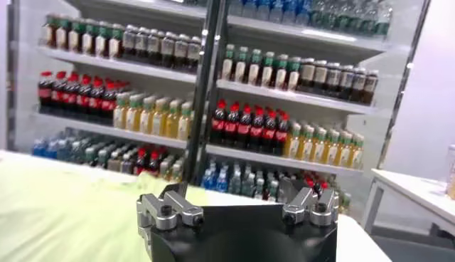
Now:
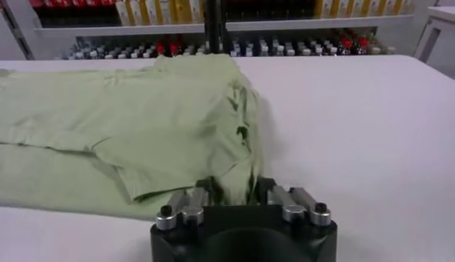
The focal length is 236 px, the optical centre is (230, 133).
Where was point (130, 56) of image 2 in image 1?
[111, 154]
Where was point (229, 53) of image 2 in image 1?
[205, 171]
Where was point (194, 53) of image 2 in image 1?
[172, 164]
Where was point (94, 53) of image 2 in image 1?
[78, 143]
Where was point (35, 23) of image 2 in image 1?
[33, 108]
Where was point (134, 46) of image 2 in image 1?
[118, 145]
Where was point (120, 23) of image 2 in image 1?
[112, 125]
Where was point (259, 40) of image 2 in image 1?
[234, 165]
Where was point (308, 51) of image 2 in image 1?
[276, 183]
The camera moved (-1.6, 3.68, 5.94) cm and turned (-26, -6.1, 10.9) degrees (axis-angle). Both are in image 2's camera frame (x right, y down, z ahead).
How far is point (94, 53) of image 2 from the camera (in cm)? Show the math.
Match in image 1: (78, 143)
Lens distortion: small
With the camera's turn undone = (78, 143) rotated by (26, 6.1, -10.9) degrees = (98, 61)
Parallax in y = 61 - 53 = 8 px, too small to triangulate
Depth: about 127.9 cm
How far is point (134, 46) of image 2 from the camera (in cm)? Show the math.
Match in image 1: (118, 145)
Lens distortion: small
With the camera's turn undone = (118, 145) rotated by (26, 6.1, -10.9) degrees = (136, 55)
Parallax in y = 55 - 46 = 9 px, too small to triangulate
Depth: about 142.5 cm
